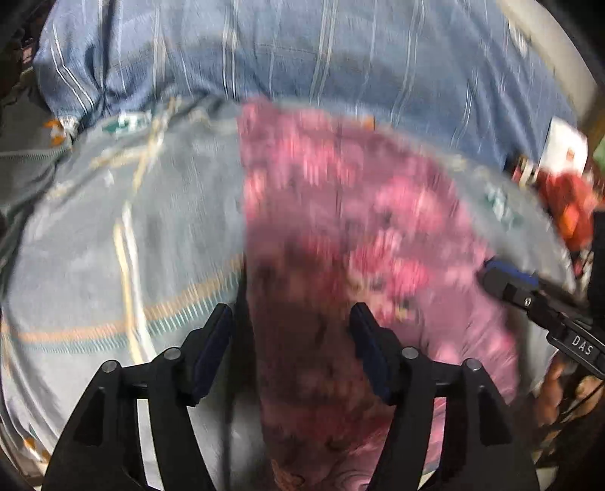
How much is the distance from the spot at 177,258 to the pink garment at pixel 340,212?
0.114 m.
How much is the distance from the spot at 225,237 to the spot at 309,87?
0.281 m.
How much is the distance from the spot at 324,375 to the spot at 167,304?
0.102 m.
How much is the distance from the spot at 241,273 to the spot at 311,380?
0.079 m.
depth of the pink garment at pixel 340,212
0.154 m.
What depth would a depth sensor at the camera report for the spot at 167,304?
0.127 m.
What's the distance from my viewpoint to the spot at 324,375?
0.101 m.
